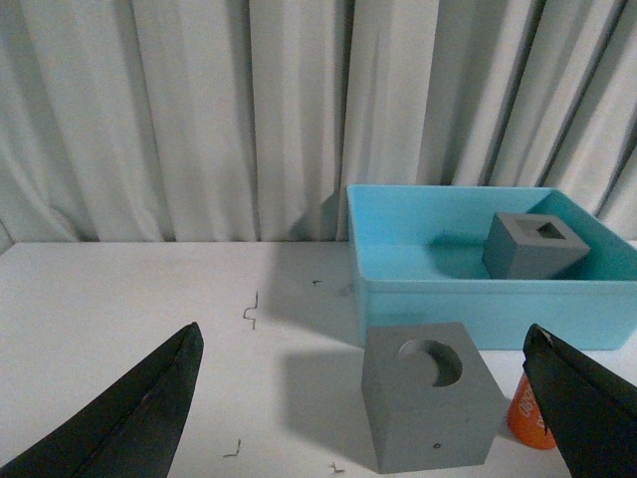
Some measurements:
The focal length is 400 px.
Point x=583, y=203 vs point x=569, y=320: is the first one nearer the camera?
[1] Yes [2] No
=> 2
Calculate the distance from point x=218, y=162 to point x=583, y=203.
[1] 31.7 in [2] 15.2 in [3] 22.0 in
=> 3
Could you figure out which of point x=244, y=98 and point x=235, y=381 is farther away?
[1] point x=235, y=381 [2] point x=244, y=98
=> 2
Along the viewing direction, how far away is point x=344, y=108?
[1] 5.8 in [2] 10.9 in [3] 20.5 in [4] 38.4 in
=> 3
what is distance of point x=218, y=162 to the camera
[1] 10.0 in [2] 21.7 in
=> 2
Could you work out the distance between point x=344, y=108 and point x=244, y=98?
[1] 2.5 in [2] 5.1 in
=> 2
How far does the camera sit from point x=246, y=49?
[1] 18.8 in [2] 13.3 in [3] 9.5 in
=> 1
